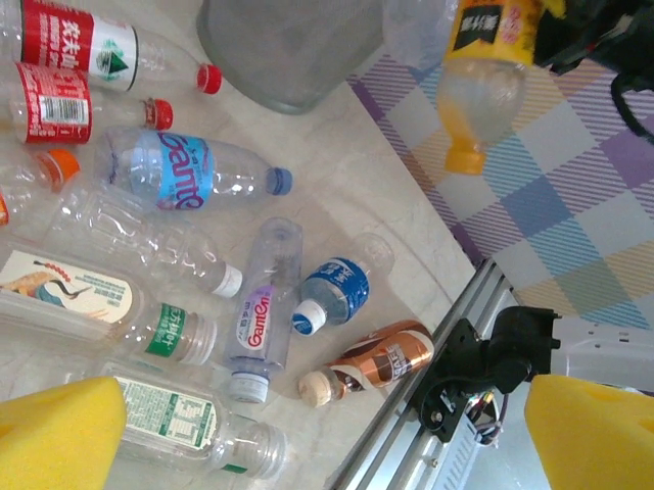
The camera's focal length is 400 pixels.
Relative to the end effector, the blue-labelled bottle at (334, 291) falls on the right.
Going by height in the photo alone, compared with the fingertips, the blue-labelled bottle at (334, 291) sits higher.
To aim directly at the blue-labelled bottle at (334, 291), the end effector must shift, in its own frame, down.
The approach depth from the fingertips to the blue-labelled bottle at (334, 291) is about 27.8 cm.
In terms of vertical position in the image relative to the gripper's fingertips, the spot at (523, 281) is further up.
